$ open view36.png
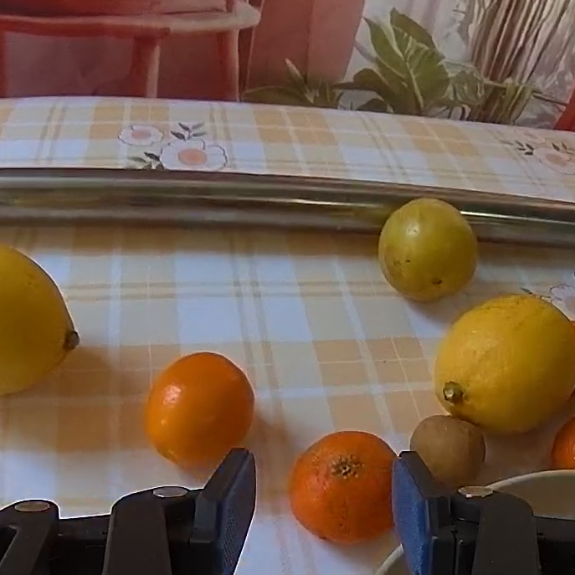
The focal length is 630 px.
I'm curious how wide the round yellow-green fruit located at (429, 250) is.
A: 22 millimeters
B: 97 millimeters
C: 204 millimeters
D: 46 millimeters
D
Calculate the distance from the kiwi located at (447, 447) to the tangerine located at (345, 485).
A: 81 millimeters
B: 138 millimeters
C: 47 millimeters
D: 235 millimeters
C
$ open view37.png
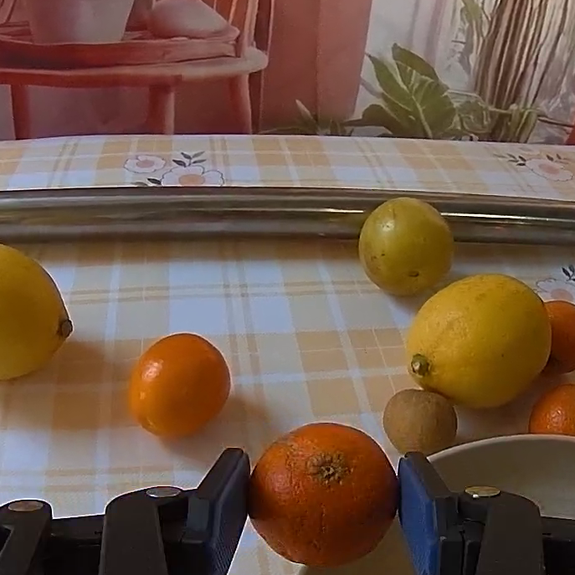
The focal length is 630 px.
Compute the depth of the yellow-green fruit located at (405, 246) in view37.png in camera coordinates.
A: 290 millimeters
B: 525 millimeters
A
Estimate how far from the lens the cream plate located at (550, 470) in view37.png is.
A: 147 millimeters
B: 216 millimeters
B
